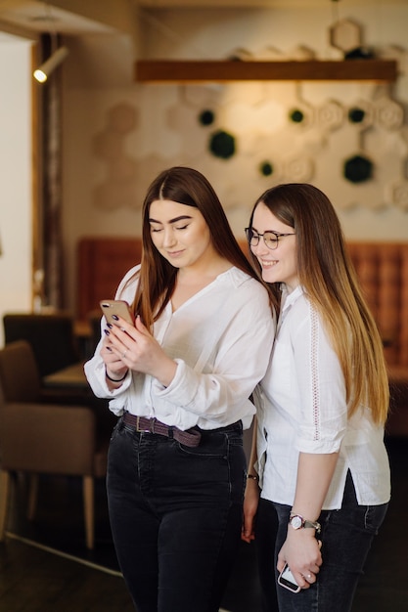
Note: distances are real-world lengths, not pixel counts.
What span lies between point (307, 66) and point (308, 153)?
1053 mm

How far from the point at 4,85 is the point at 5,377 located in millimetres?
3291

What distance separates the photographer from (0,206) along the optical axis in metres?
7.04

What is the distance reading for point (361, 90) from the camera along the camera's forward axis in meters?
7.19

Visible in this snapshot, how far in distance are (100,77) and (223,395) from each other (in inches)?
235

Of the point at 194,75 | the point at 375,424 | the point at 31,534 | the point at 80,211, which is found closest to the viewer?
the point at 375,424

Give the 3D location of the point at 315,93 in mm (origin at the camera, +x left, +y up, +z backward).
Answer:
(-890, 1699, -7234)

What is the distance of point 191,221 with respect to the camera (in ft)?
6.78

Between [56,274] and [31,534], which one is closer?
[31,534]

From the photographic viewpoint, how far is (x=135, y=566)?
2080 millimetres

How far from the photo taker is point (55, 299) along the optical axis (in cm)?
736

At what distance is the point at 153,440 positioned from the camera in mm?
2021

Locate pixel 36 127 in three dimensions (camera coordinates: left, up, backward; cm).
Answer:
(131, 140, -708)

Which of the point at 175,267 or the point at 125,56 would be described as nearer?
the point at 175,267

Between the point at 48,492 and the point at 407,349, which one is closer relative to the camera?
the point at 48,492

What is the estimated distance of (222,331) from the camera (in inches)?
80.0

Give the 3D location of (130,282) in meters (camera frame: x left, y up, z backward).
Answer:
(0.18, 0.06, -2.25)

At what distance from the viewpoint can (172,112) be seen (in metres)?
7.48

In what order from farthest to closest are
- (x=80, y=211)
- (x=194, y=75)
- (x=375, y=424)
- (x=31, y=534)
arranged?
(x=80, y=211)
(x=194, y=75)
(x=31, y=534)
(x=375, y=424)

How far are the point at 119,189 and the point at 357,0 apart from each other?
7.99ft

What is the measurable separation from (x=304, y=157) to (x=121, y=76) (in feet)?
5.38

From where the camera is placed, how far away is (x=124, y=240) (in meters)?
7.64

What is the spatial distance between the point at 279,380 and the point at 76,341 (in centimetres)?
445
